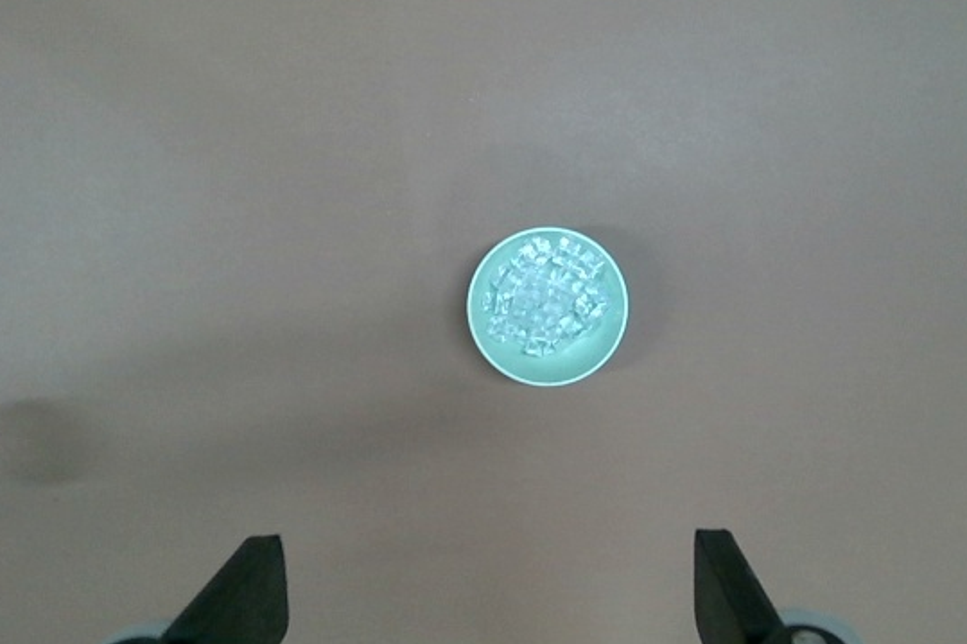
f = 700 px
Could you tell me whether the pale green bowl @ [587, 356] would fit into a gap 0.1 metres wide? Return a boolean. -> False
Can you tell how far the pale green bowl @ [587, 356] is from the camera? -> Roughly 60.2 centimetres from the viewpoint.
